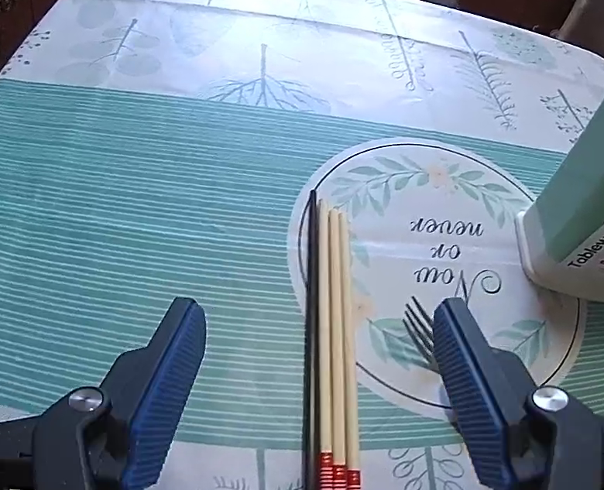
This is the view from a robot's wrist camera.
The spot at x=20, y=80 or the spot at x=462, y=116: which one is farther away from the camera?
The spot at x=462, y=116.
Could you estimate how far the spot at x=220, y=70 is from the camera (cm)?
33.5 cm.
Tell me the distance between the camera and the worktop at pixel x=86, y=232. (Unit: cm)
24.1 cm.
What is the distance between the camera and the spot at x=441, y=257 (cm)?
27.4 cm.
